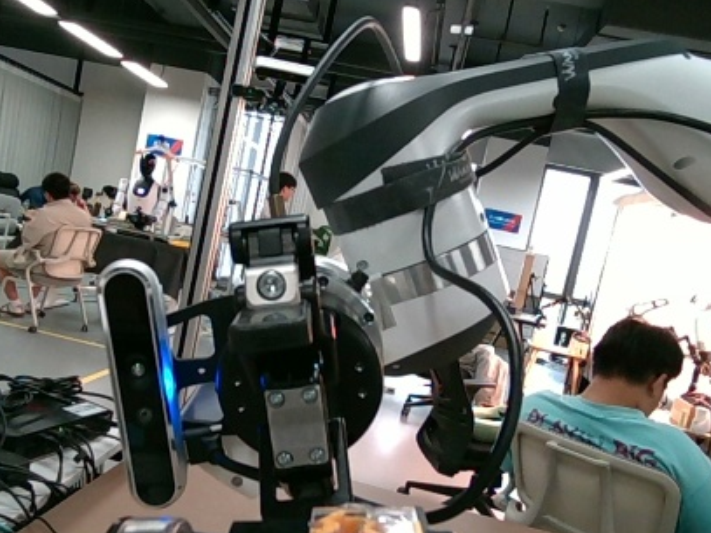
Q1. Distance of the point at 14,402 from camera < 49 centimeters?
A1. no

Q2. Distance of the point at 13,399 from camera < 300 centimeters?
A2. yes

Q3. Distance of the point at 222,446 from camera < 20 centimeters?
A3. no

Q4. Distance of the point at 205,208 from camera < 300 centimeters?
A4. yes

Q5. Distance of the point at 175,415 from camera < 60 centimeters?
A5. yes

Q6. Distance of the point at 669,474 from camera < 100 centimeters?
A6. no

